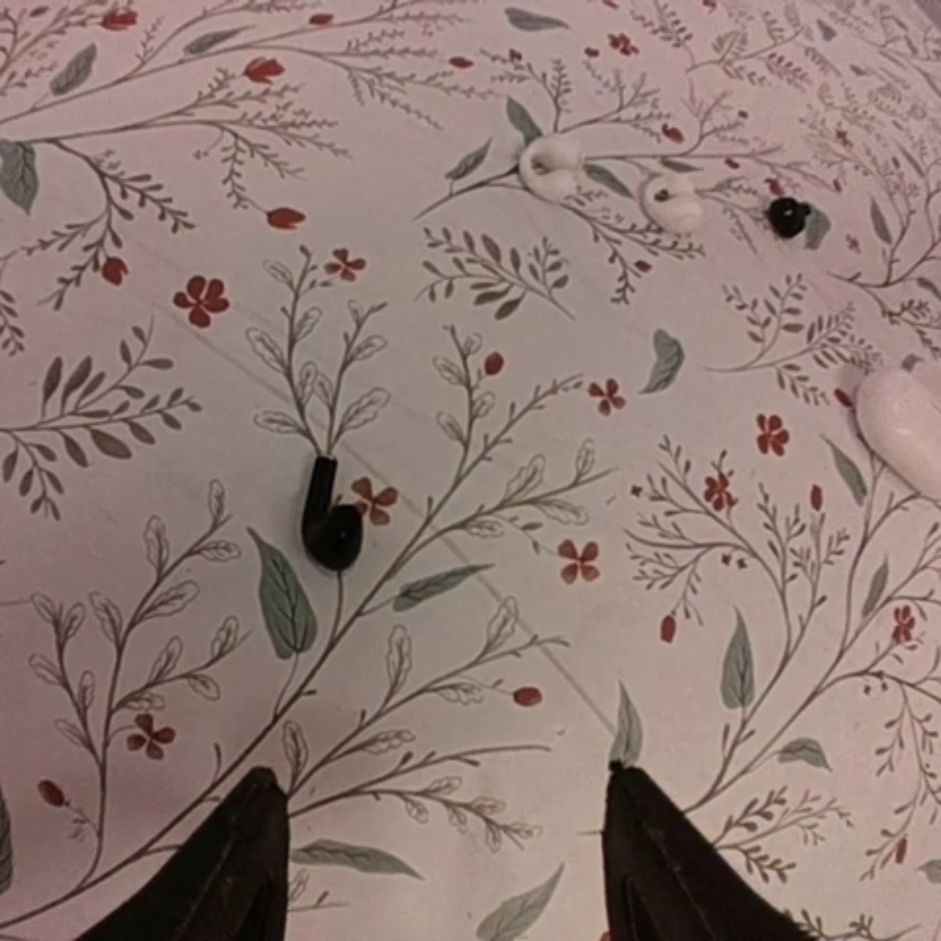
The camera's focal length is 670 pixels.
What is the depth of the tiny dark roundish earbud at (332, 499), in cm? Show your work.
Real span ≈ 3.0 cm
Edge pixels: (332, 459), (332, 571)
Span in pixels = 571 − 459 = 112 px
Distance from the camera = focal length × real span / span in pixels = 670 × 3.0 / 112 = 17.9 cm
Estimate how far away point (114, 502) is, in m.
0.165
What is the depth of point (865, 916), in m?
0.177
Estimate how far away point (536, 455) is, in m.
0.198
